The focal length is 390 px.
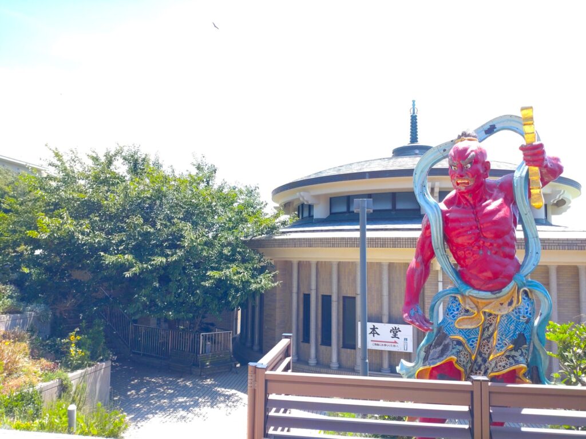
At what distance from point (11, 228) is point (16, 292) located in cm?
236

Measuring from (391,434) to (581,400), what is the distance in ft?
4.98

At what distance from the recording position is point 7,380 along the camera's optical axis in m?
8.09

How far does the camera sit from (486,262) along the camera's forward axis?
4.87 m

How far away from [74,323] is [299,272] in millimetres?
9214

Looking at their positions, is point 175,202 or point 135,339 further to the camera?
point 135,339

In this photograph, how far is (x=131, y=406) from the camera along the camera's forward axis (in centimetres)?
1076

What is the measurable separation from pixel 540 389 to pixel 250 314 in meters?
14.3

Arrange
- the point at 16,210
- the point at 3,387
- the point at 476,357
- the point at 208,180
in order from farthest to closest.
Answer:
the point at 208,180
the point at 16,210
the point at 3,387
the point at 476,357

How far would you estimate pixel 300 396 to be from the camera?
139 inches

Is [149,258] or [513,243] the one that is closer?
[513,243]

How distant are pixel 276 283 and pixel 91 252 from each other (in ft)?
19.9

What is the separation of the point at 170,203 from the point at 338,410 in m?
11.3

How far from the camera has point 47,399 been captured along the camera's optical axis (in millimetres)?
8273

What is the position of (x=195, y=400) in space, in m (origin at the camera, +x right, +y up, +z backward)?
(-2.88, -5.34, -11.36)

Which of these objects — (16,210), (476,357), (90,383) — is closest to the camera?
(476,357)

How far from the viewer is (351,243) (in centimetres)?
1160

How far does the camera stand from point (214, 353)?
14.2 m

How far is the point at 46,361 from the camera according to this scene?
9664 millimetres

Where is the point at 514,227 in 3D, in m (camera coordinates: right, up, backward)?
(2.94, -0.10, -5.11)

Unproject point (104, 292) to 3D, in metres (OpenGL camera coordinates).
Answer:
(-6.94, -2.69, -14.18)

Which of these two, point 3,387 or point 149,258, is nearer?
point 3,387

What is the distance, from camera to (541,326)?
4.80 metres
